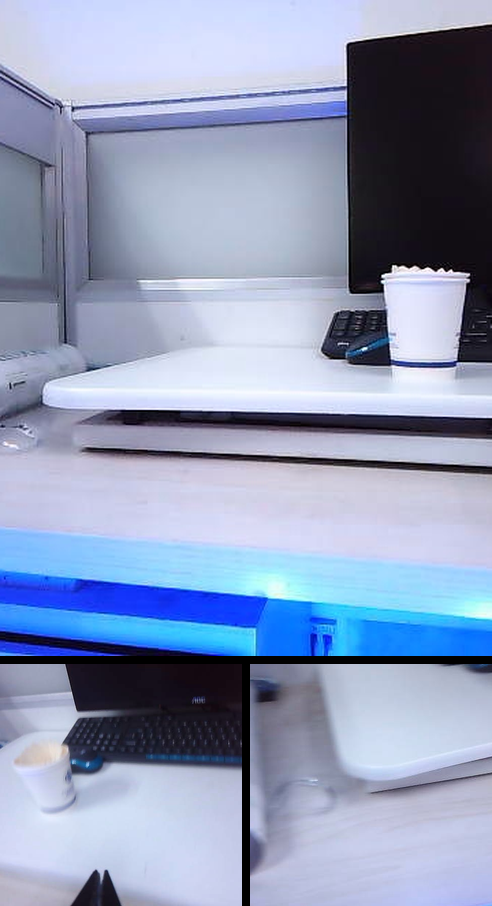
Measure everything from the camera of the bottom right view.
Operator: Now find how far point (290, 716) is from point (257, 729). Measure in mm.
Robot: 140 mm
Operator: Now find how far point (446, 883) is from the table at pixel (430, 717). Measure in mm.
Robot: 207 mm
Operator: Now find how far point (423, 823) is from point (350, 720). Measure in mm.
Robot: 158 mm
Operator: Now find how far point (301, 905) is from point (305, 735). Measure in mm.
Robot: 314 mm
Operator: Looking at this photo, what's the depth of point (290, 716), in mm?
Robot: 586 mm
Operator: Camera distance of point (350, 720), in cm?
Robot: 40.7 cm
